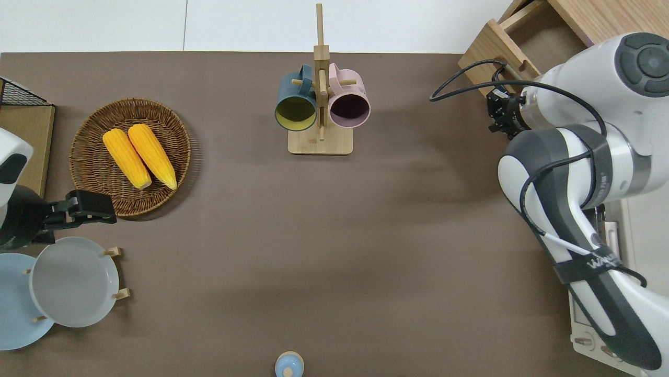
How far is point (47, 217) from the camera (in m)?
0.417
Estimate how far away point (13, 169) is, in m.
0.348
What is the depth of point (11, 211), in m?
0.366
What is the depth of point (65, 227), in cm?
44.9
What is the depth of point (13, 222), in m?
0.369
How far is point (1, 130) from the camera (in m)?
0.353
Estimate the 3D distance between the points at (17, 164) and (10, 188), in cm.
2.4
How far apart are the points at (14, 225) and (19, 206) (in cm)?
2.1
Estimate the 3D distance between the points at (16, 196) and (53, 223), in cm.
6.9
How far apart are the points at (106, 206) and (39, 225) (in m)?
0.079
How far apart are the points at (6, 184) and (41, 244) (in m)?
0.193
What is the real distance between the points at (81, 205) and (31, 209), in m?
0.046
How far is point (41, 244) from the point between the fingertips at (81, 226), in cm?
5.1
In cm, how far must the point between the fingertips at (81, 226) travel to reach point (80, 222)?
7.7
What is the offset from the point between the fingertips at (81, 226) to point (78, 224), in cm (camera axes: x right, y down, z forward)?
4.1, -1.0, -6.6
